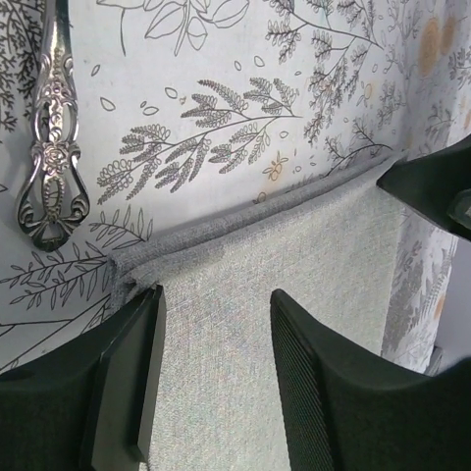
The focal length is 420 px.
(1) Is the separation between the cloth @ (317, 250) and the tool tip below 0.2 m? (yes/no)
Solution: Yes
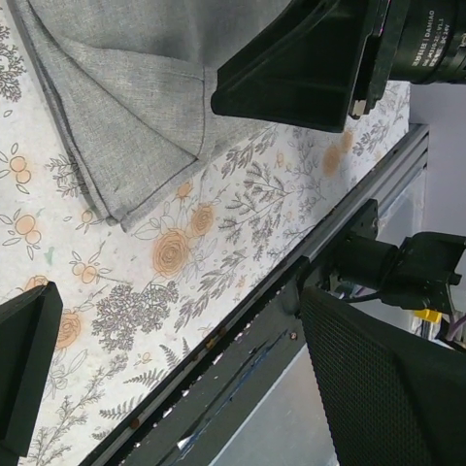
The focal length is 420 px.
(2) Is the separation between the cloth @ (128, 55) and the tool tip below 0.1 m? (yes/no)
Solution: No
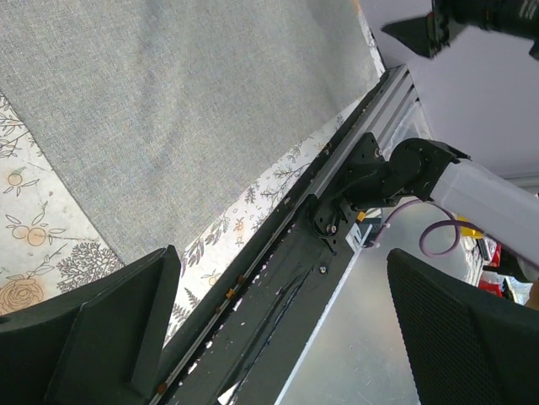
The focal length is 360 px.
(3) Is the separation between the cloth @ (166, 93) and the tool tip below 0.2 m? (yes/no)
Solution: No
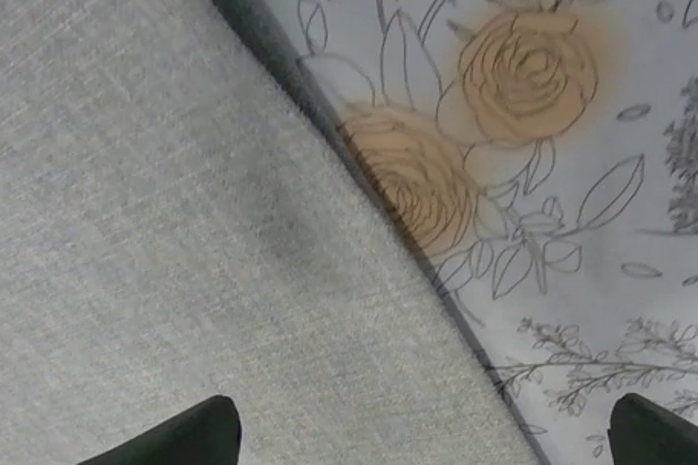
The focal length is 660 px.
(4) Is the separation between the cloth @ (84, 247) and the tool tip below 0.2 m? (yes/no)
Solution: Yes
